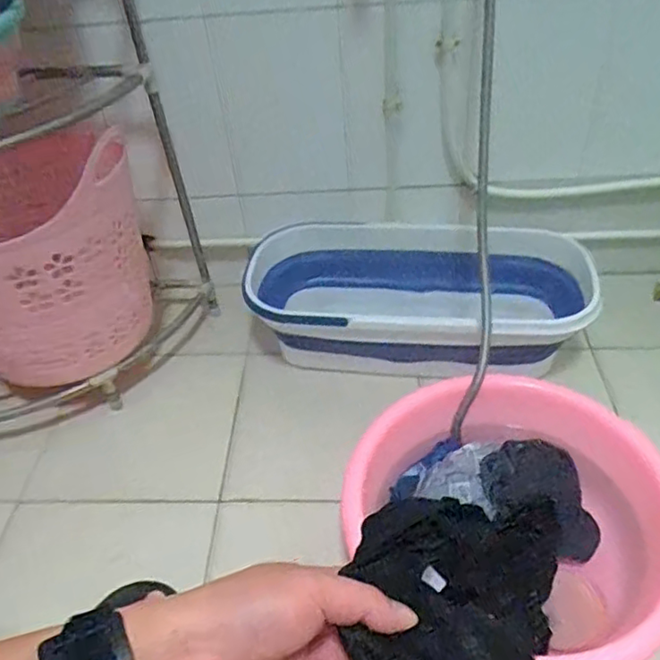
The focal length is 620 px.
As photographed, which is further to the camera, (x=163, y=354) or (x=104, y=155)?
(x=163, y=354)

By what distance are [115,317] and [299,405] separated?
324mm

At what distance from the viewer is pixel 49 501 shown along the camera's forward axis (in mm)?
923

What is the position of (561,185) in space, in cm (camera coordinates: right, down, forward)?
(37.6, -23.5, 100.9)

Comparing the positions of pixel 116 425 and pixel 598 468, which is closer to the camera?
pixel 598 468

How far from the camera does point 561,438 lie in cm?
80.0

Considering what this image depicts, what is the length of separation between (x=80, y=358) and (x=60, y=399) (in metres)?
0.092

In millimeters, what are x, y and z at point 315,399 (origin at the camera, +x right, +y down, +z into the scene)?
(-25, 116, 1039)

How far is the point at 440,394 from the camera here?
0.814 meters

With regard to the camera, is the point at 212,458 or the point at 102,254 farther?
the point at 212,458

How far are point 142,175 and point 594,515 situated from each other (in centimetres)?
86.8

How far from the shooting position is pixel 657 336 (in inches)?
45.04

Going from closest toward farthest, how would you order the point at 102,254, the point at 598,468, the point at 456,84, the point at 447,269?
the point at 598,468
the point at 102,254
the point at 456,84
the point at 447,269

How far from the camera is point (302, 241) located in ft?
3.558

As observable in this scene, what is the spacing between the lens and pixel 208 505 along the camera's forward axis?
90.2cm

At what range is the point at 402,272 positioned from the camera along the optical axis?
1.088 meters

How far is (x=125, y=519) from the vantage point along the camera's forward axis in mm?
908

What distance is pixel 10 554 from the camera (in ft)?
3.008

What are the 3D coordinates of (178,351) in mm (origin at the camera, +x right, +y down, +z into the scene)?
(-274, 38, 1125)

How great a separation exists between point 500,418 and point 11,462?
75.5cm

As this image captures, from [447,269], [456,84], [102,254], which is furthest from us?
[447,269]

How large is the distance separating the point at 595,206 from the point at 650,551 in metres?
0.588

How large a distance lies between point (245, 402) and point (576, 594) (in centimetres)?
57.2
